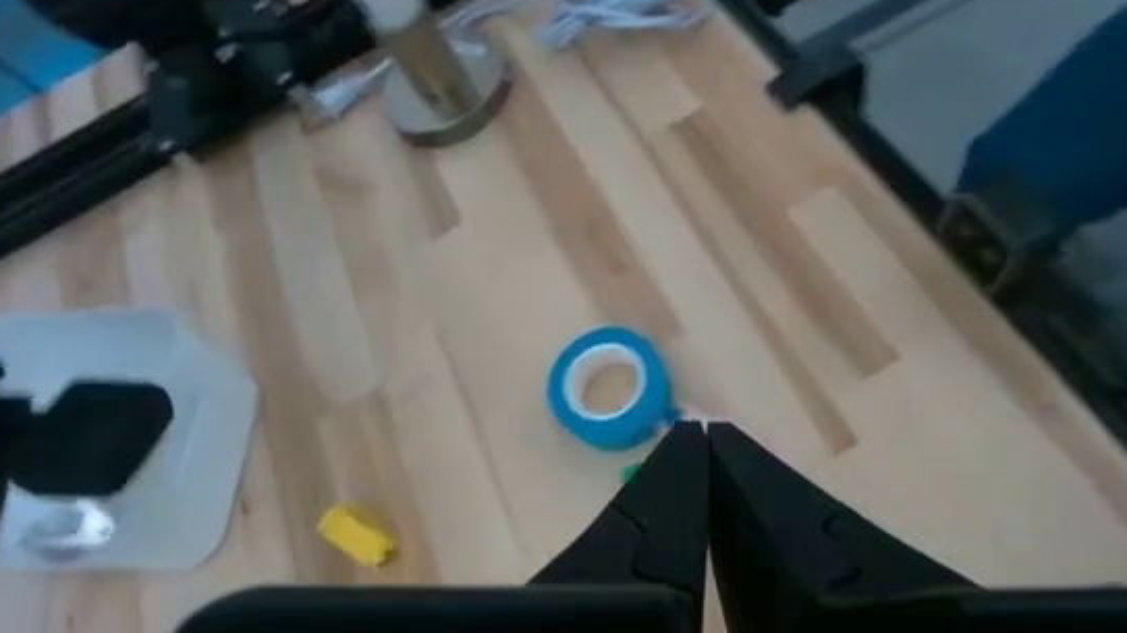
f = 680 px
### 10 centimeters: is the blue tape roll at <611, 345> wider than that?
No.

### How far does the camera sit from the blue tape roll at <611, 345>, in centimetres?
About 35.9 centimeters.

